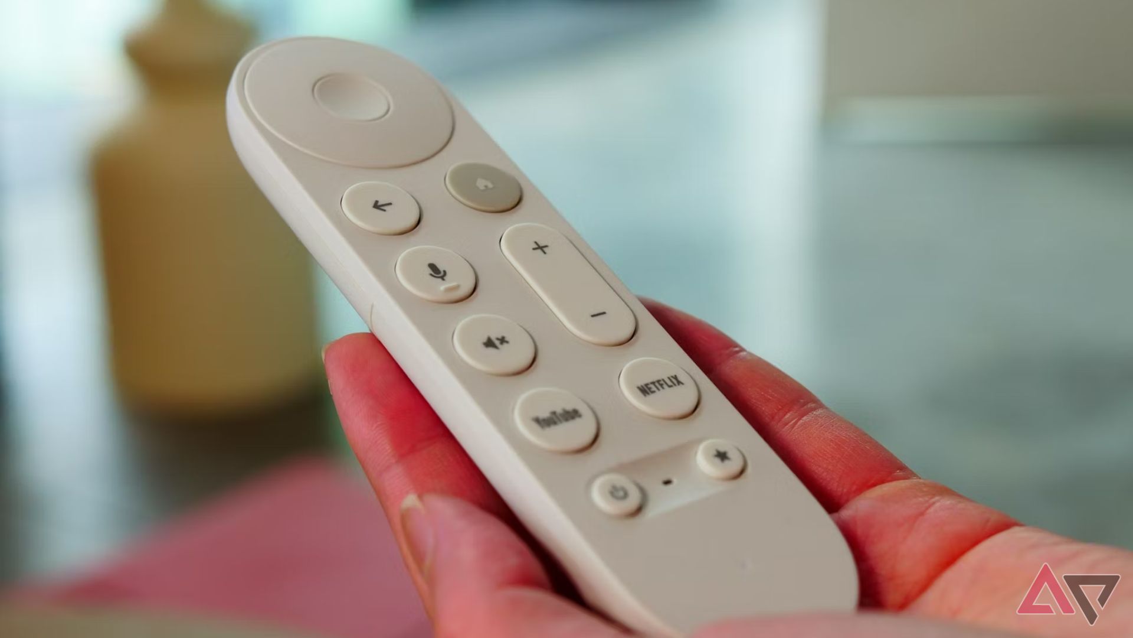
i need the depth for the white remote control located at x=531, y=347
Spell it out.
three hundred twenty-three millimetres

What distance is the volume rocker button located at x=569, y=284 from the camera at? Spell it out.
three hundred thirty-seven millimetres

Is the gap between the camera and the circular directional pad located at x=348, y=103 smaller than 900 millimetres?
yes

